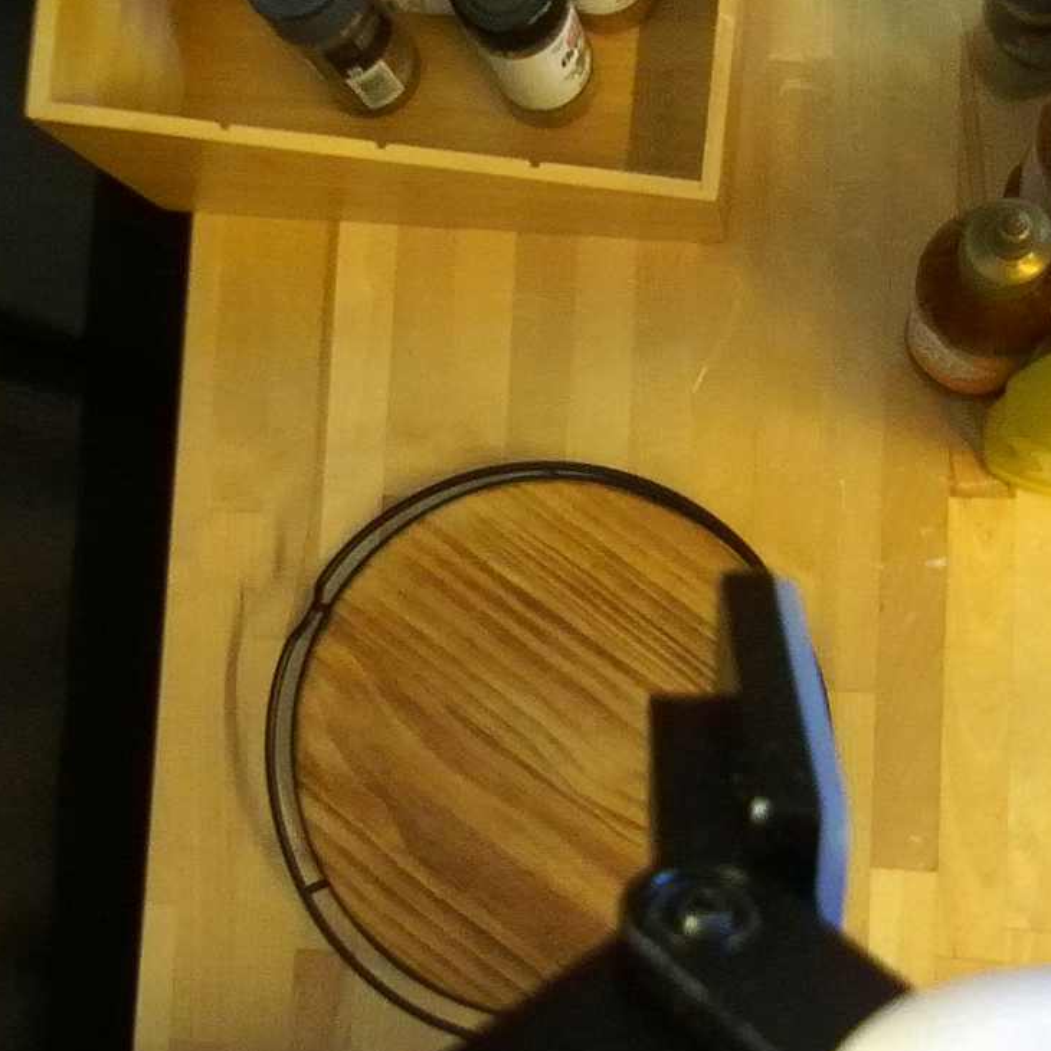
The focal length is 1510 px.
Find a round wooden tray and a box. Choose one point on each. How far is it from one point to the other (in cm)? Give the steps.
Round wooden tray: pixel (513, 612), depth: about 65.4 cm
Box: pixel (149, 29), depth: about 67.1 cm
Gap in the image plane: about 30.5 cm
Depth gap = 67.1 - 65.4 = 1.7 cm
Straight-line distance = sqrt(gap in the image plane^2 + depth gap^2) = sqrt(30.5^2 + 1.7^2) = 30.5 cm
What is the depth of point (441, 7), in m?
0.677
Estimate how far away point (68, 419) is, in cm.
90.2
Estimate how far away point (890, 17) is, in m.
0.677
